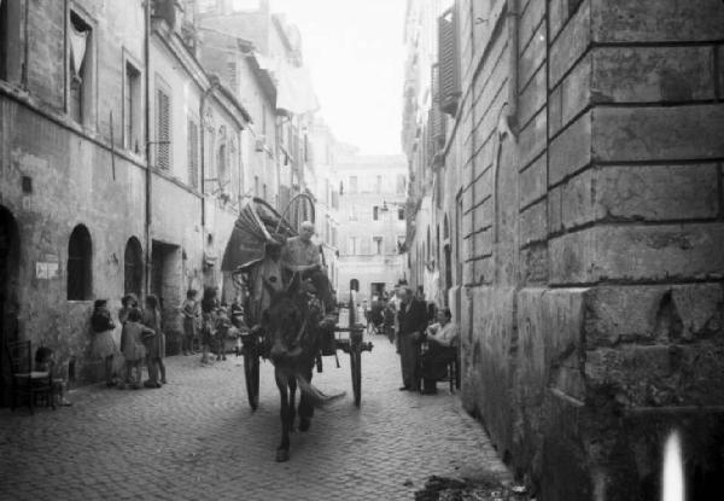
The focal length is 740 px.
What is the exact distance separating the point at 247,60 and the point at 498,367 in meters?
23.2

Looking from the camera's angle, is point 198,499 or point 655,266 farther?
point 198,499

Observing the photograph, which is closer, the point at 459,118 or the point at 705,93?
the point at 705,93

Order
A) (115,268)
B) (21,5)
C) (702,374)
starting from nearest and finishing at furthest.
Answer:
(702,374) → (21,5) → (115,268)

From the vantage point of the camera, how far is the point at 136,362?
40.2ft

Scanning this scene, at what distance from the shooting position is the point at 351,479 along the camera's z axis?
6.18m

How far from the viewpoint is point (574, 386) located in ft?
13.7

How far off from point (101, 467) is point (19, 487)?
791mm

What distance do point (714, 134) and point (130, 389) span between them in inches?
412

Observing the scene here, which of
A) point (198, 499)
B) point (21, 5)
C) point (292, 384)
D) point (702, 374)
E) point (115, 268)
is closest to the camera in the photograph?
point (702, 374)

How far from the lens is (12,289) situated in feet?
34.1

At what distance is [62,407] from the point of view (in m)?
10.2

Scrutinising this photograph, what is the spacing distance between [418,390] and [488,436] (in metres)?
3.92

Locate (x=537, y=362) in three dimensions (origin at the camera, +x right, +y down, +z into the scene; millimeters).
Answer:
(1230, 786, 5195)

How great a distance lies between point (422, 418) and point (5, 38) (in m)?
7.87

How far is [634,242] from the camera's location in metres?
3.95

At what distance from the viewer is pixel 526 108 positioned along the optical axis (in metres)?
5.87

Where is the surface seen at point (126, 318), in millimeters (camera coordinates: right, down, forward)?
(-4018, 1151, 12633)

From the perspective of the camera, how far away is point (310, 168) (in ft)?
159

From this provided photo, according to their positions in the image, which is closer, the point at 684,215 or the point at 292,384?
the point at 684,215

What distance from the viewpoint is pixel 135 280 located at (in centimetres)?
1591

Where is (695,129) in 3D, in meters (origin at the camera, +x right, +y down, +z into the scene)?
(1.79, -0.65, 3.98)

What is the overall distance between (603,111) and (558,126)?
68 centimetres
